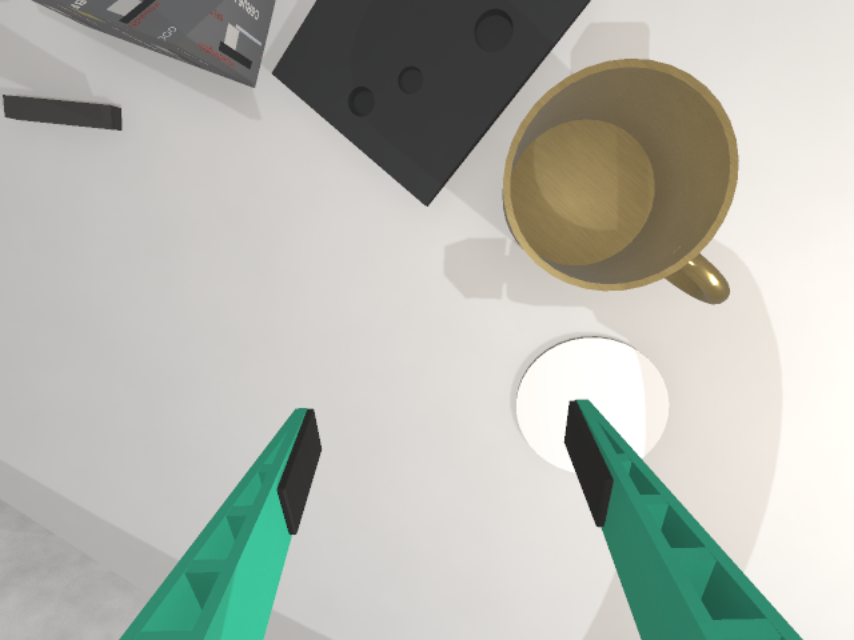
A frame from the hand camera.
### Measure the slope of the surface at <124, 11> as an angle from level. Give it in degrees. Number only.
40

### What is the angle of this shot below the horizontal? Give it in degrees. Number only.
75

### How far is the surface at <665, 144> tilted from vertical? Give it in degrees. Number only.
0

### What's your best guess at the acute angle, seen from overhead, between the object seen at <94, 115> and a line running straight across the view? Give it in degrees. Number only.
7

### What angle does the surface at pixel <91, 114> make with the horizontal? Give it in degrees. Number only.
0

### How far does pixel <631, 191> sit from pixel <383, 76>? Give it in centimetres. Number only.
16.0

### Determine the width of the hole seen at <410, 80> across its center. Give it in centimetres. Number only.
1.5

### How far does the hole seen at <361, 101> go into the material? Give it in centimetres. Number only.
0.9

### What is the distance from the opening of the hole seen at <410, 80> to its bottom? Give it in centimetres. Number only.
0.6

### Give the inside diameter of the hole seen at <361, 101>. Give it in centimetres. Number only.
1.7

